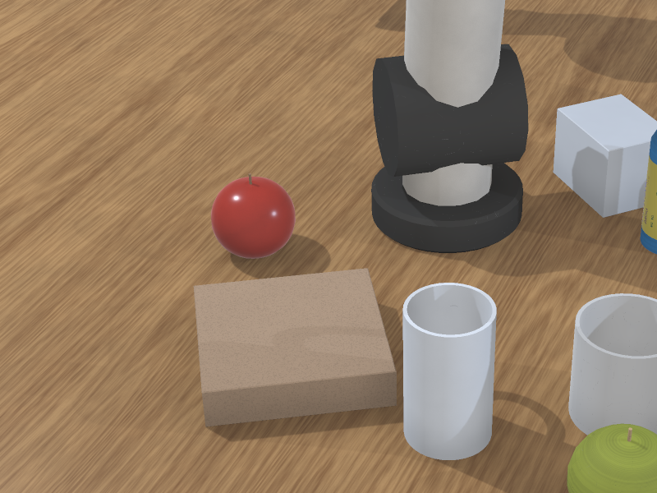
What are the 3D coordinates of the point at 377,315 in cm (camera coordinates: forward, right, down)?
(110.4, 4.0, 5.7)

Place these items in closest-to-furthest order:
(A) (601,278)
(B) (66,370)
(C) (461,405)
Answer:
1. (C) (461,405)
2. (B) (66,370)
3. (A) (601,278)

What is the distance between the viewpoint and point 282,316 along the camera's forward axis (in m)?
1.11

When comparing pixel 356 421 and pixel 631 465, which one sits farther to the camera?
pixel 356 421

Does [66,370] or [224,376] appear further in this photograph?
[66,370]

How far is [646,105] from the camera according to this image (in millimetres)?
1472

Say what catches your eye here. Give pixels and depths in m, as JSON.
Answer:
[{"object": "mug", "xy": [448, 370], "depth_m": 0.961}]

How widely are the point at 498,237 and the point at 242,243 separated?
23.7cm

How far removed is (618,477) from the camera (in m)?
0.90

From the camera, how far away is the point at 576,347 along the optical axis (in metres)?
1.01

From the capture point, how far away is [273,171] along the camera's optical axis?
1381 mm

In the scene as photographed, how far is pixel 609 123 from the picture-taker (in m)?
1.29

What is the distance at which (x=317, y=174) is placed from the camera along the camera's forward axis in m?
1.37

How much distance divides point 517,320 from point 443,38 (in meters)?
0.25

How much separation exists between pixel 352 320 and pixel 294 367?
7.6cm

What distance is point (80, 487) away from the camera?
1.00m

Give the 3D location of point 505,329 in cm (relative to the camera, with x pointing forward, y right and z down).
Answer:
(114.1, 15.0, 7.1)

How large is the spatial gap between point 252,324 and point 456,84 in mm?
276
